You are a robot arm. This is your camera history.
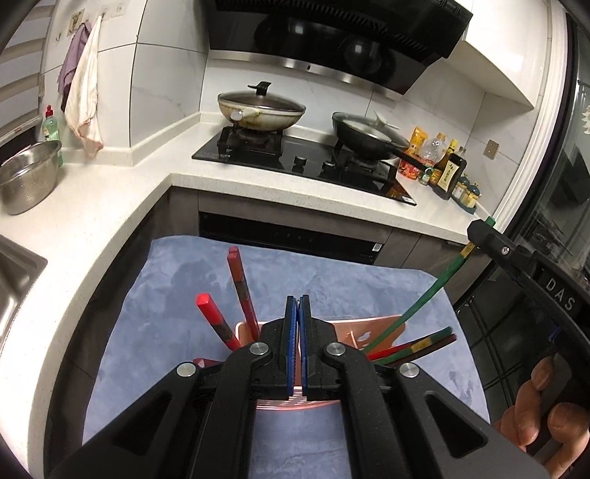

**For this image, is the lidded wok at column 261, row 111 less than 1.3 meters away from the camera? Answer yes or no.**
yes

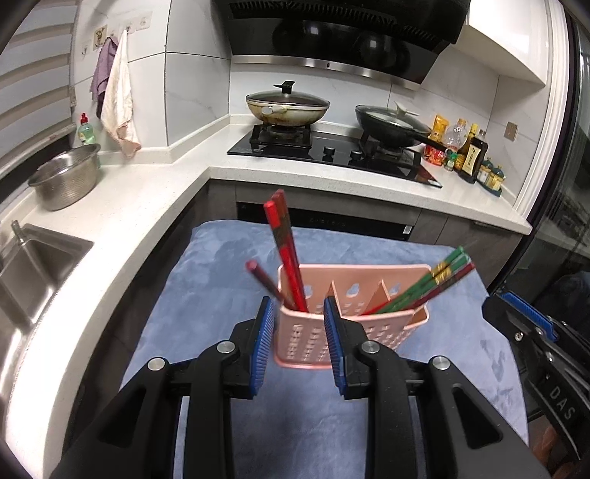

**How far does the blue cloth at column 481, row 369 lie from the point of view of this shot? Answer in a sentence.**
As far as I can tell, the blue cloth at column 481, row 369 is 0.275 meters from the camera.

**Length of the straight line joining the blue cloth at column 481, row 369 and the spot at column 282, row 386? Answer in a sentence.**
A straight line from the blue cloth at column 481, row 369 to the spot at column 282, row 386 would be 0.355 meters long.

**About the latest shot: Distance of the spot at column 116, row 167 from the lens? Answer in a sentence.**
The distance from the camera to the spot at column 116, row 167 is 0.611 meters.

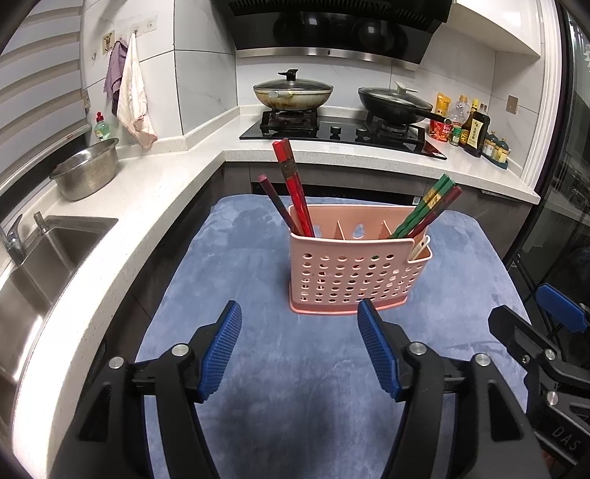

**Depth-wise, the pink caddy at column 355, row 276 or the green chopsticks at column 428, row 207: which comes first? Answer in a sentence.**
Of the two, the pink caddy at column 355, row 276 and the green chopsticks at column 428, row 207, the one nearest the camera is the green chopsticks.

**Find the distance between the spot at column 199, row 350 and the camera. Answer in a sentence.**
Measured from the camera, the spot at column 199, row 350 is 0.075 meters away.

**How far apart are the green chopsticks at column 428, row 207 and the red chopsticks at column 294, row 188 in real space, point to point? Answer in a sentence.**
From the green chopsticks at column 428, row 207 to the red chopsticks at column 294, row 188 it is 0.142 meters.

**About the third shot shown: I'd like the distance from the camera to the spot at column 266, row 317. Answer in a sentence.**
In camera coordinates, the spot at column 266, row 317 has a depth of 0.325 meters.

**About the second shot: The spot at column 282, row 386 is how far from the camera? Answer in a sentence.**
The spot at column 282, row 386 sits 0.270 meters from the camera.

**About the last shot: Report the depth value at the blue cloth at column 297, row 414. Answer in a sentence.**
The camera sees the blue cloth at column 297, row 414 at a depth of 0.222 meters.

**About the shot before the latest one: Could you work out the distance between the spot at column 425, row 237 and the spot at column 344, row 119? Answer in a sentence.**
The direct distance between the spot at column 425, row 237 and the spot at column 344, row 119 works out to 0.696 meters.

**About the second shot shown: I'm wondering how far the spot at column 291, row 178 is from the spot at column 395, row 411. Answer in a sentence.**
The spot at column 395, row 411 and the spot at column 291, row 178 sit about 0.639 meters from each other.

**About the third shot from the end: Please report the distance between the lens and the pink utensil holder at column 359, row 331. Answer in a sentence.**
The pink utensil holder at column 359, row 331 is at a depth of 0.248 meters.

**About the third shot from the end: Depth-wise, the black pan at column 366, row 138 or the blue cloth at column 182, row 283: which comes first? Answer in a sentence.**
Of the blue cloth at column 182, row 283 and the black pan at column 366, row 138, the one nearer the lens is the blue cloth.

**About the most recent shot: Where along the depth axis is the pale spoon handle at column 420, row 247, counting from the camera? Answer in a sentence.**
The camera is separated from the pale spoon handle at column 420, row 247 by 0.288 meters.

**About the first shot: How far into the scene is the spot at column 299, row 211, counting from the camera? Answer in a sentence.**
The distance from the camera to the spot at column 299, row 211 is 0.652 meters.

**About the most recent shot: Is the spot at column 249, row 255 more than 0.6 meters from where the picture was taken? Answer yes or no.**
no

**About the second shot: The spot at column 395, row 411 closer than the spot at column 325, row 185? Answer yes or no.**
yes

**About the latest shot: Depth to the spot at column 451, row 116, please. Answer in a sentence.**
As far as I can tell, the spot at column 451, row 116 is 0.947 meters from the camera.

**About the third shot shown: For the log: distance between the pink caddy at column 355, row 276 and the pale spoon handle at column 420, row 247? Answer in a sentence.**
The real-world distance between the pink caddy at column 355, row 276 and the pale spoon handle at column 420, row 247 is approximately 0.105 meters.

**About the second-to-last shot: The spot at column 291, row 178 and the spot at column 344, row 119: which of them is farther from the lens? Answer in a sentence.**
For the spot at column 291, row 178 versus the spot at column 344, row 119, the deeper object is the spot at column 344, row 119.

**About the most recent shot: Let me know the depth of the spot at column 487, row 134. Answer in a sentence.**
The spot at column 487, row 134 lies at roughly 0.842 meters from the camera.

